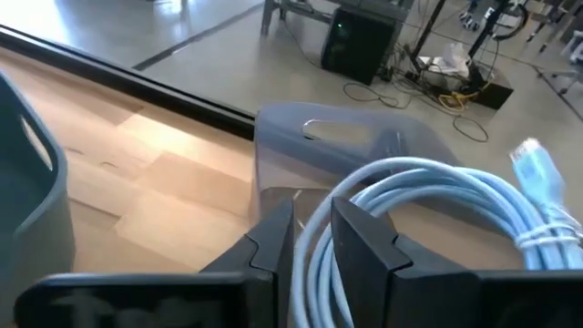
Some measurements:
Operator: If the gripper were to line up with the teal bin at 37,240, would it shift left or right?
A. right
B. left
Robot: B.
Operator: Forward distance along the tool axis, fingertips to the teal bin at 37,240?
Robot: 8 mm
